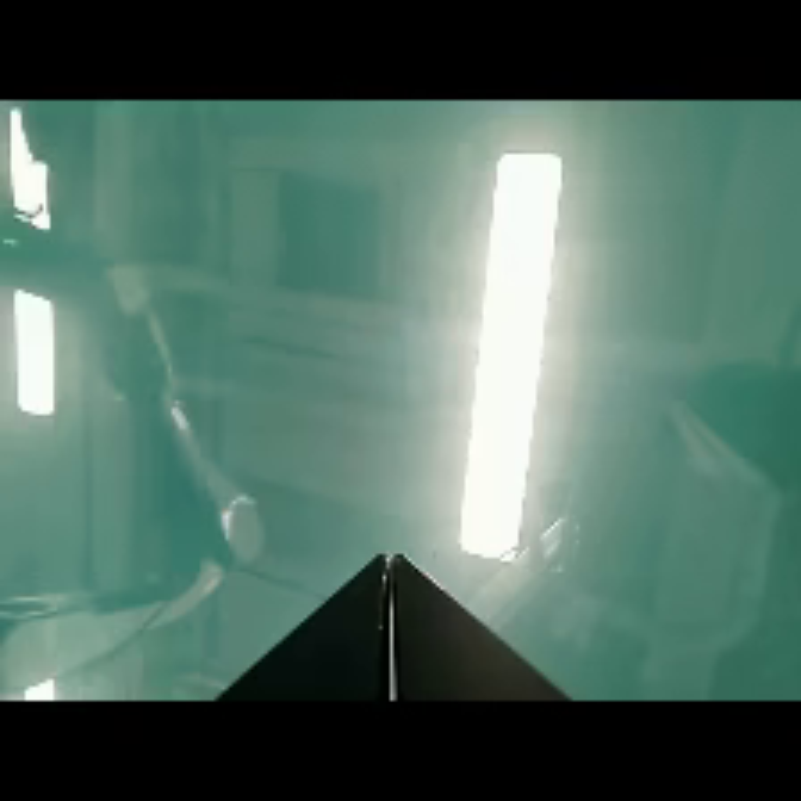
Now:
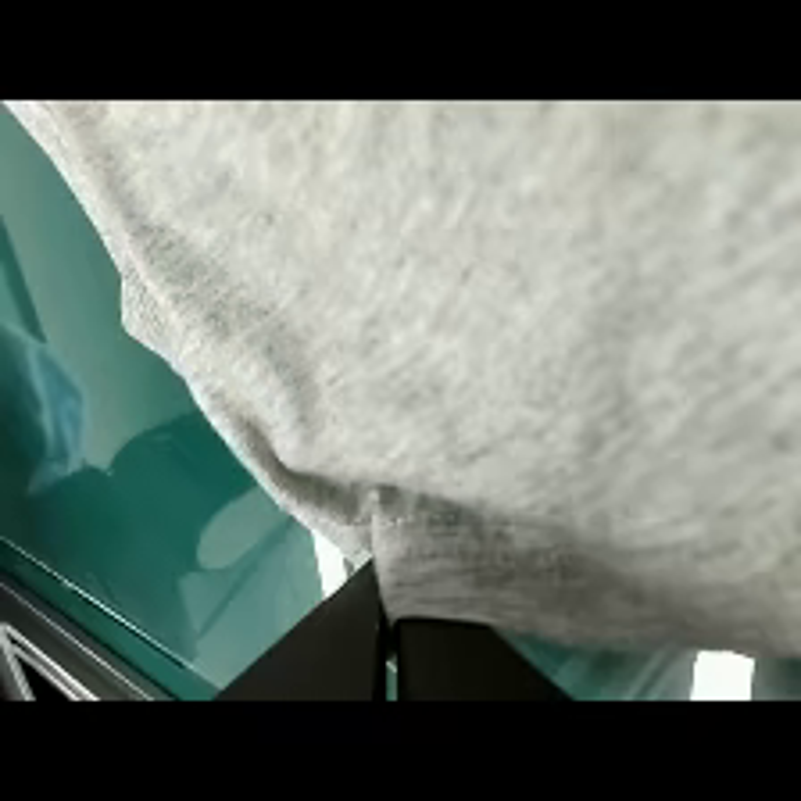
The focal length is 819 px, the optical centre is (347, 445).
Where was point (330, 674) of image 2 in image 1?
moved
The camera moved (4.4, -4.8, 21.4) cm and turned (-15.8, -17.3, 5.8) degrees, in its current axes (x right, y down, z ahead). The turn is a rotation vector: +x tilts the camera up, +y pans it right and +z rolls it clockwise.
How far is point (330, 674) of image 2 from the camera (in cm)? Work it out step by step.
In image 1: it moved, so can't triangulate
Estimated depth ≈ 13.5 cm
